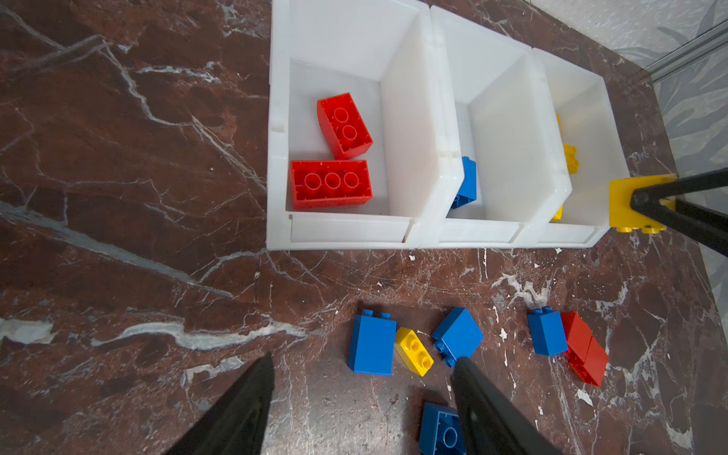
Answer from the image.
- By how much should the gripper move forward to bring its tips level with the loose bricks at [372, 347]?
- 2.9 inches
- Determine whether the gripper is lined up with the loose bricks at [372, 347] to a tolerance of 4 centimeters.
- no
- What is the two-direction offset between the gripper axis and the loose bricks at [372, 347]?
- right: 0.3 inches; down: 3.1 inches
